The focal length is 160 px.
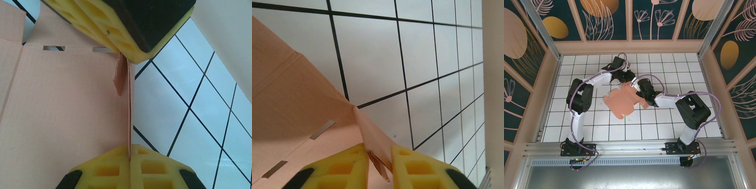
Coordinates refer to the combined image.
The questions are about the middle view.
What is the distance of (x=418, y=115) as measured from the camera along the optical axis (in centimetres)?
25.8

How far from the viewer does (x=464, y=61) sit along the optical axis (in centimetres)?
38.0

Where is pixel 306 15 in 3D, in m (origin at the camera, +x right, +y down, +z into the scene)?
(-0.062, -0.070, 0.136)

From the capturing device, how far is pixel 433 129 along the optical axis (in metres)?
0.294

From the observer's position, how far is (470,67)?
413mm

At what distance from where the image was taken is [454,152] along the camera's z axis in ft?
1.188

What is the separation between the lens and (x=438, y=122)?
0.305 metres

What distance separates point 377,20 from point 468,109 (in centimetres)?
35.6

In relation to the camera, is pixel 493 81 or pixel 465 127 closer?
pixel 465 127

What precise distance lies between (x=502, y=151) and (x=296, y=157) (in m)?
0.680

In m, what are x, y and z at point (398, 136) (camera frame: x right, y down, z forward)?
(0.031, 0.060, 0.226)

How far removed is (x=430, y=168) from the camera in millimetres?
66

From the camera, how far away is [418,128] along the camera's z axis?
25.9 cm

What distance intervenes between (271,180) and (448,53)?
342 millimetres

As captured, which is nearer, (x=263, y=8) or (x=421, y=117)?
(x=263, y=8)

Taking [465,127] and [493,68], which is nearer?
[465,127]

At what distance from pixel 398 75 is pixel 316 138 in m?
0.136
